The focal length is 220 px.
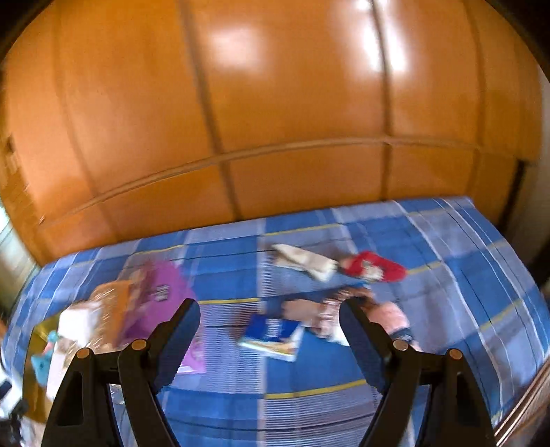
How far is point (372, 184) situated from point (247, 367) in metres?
0.479

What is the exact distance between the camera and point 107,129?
35.5 centimetres

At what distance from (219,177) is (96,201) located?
39.0cm

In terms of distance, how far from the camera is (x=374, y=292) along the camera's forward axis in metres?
0.302

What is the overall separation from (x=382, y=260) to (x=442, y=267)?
0.479 feet

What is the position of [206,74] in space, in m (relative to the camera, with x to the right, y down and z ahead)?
(-0.129, -0.296, 0.331)

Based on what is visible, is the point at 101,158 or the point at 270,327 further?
the point at 101,158

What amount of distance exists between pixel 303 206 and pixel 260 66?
33.6 cm

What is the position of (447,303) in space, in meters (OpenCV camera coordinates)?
(0.285, 0.122, 0.248)

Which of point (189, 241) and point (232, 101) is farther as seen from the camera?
point (189, 241)

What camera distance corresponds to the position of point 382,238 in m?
0.394

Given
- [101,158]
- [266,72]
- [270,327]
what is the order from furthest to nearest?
[101,158]
[266,72]
[270,327]

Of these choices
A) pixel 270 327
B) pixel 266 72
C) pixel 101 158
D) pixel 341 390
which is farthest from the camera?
pixel 101 158

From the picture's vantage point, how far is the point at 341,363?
0.728 ft

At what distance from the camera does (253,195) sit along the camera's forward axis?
49.7 centimetres

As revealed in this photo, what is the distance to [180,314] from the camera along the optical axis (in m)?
0.088

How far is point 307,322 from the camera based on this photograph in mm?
267

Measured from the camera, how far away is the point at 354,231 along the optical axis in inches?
16.71

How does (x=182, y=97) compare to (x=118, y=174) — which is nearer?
(x=182, y=97)

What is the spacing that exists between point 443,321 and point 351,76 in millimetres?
475

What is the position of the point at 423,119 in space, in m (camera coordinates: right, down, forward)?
(0.362, -0.261, 0.387)

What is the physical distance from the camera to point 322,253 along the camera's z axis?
1.268ft

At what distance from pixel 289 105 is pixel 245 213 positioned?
0.274 meters
